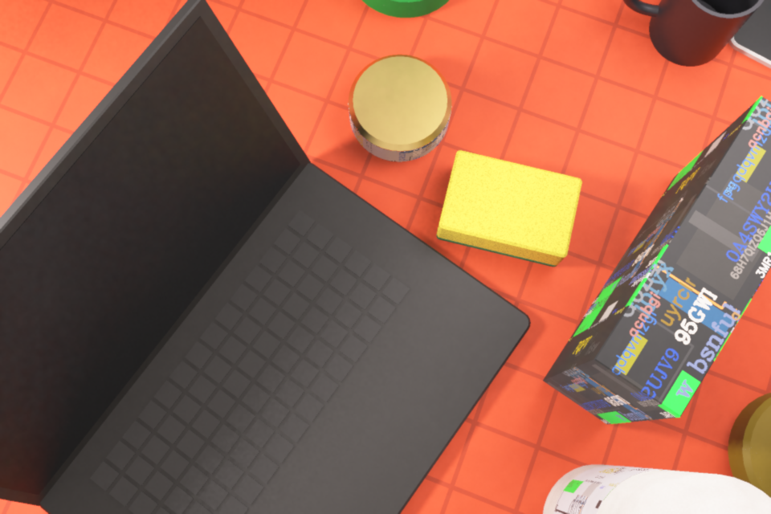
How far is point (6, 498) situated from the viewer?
59.9 centimetres

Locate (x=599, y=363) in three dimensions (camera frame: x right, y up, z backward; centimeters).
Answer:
(12.9, -6.4, -50.3)

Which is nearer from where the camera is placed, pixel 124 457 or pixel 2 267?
pixel 2 267

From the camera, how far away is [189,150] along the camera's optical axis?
0.57 meters

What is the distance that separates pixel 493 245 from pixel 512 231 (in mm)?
22

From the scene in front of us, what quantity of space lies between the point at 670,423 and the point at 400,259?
250 mm

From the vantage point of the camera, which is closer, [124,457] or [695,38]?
[124,457]

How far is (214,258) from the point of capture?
0.66 meters

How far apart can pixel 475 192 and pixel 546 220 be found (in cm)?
6.0

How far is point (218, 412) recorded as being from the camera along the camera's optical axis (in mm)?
648

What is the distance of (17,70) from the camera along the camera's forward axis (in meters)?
0.72

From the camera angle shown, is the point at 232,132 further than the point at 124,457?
No

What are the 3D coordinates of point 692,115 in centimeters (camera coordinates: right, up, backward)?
(26.3, 12.2, -71.7)

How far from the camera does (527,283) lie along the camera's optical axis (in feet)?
2.25

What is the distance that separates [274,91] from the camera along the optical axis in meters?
0.72

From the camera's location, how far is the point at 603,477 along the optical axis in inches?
21.54

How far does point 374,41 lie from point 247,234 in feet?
0.68
